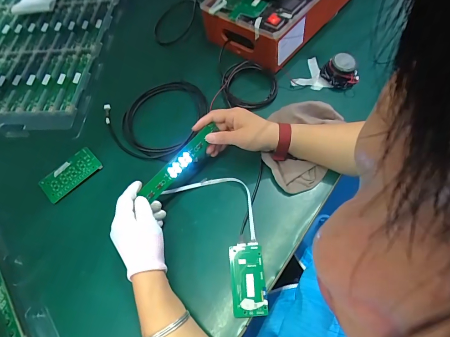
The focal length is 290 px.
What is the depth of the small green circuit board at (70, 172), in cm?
54.9
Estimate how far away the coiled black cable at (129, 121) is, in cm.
59.1
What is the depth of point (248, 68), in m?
0.598
